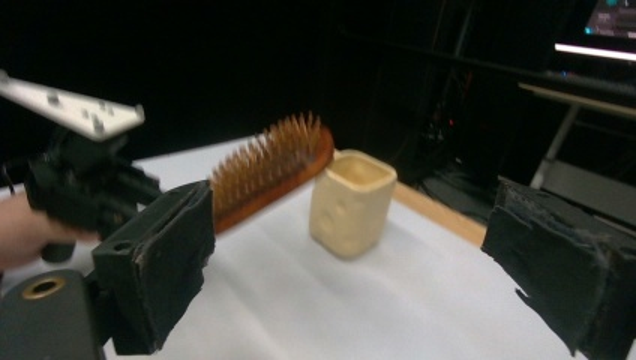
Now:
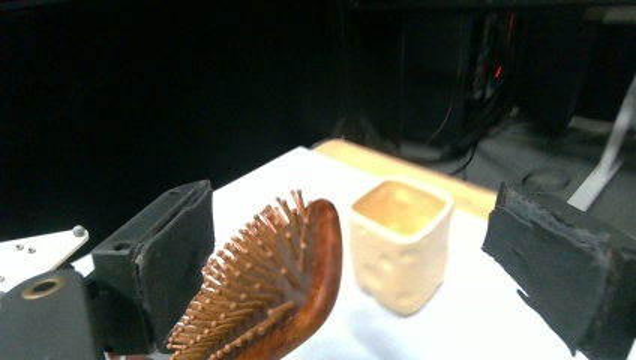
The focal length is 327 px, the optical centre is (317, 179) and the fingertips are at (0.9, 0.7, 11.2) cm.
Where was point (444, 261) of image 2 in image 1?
[382, 227]
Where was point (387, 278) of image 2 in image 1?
[338, 222]
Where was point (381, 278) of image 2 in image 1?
[333, 222]
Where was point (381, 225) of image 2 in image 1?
[342, 177]
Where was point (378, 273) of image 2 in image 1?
[331, 218]
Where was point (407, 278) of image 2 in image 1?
[353, 223]
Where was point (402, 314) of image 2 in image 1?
[343, 258]
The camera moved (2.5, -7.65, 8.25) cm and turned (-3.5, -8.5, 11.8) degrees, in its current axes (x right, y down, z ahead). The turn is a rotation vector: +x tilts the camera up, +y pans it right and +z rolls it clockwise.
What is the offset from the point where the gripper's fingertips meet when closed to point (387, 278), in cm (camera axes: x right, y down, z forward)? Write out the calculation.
In image 1: (338, 222)
Lens distortion: small
With the camera's turn undone = (338, 222) rotated by (3.5, 8.5, -11.8) degrees = (393, 192)
Parallax in y = 192 - 278 = -86 px
Pixels from centre = 192 - 179 = 13 px
Depth = (focal length * move down - pixels from centre * move ahead) / parallax = (327 * (-7.65) - 13 * 8.25) / (-86) = (-2501.55 - 107.25) / (-86) = -2608.8 / (-86) = 30.3 cm
Right of the camera = (x - centre x) * depth / focal length = (387 - 317) * 30.3 / 327 = 6.5 cm
Down from the camera = (y - centre y) * depth / focal length = (278 - 179) * 30.3 / 327 = 9.2 cm
From the fingertips = (right, down, depth) - fingertips = (6.5, 9.2, 30.3) - (0.9, 0.7, 11.2) = (5.6, 8.5, 19.1) cm
Is that point where the fingertips would close? no
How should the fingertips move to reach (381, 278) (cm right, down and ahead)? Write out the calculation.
In image 1: (333, 222)
Lens distortion: small
With the camera's turn undone = (333, 222) rotated by (3.5, 8.5, -11.8) degrees = (388, 193)
Parallax in y = 193 - 278 = -85 px
Pixels from centre = 193 - 179 = 14 px
Depth = (focal length * move down - pixels from centre * move ahead) / parallax = (327 * (-7.65) - 14 * 8.25) / (-85) = (-2501.55 - 115.5) / (-85) = -2617.05 / (-85) = 30.8 cm
Right of the camera = (x - centre x) * depth / focal length = (381 - 317) * 30.8 / 327 = 6.0 cm
Down from the camera = (y - centre y) * depth / focal length = (278 - 179) * 30.8 / 327 = 9.3 cm
From the fingertips = (right, down, depth) - fingertips = (6.0, 9.3, 30.8) - (0.9, 0.7, 11.2) = (5.1, 8.6, 19.6) cm
Is that point where the fingertips would close? no
